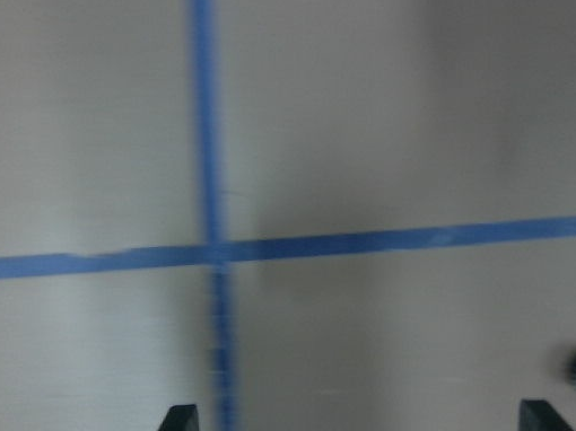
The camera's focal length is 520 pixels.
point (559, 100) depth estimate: 234 mm
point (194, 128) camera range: 240 mm
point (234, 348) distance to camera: 257 mm
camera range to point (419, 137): 238 mm
